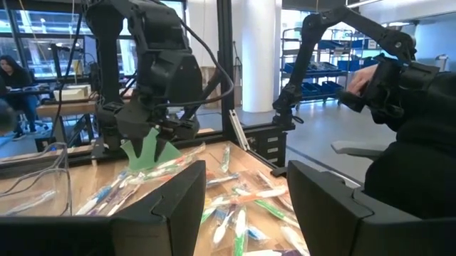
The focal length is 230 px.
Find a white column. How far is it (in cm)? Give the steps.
Pixel: (258, 31)
Edges: (242, 55), (274, 56)
Apparent size = √((274 - 242)² + (56 - 55)²) = 32 px
Real size ≈ 60.7 cm
Depth = focal length · real size / apparent size = 230 · 60.7 / 32 = 436.3 cm
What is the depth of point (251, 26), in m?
4.228
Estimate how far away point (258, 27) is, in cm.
421.6
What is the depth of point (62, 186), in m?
0.520
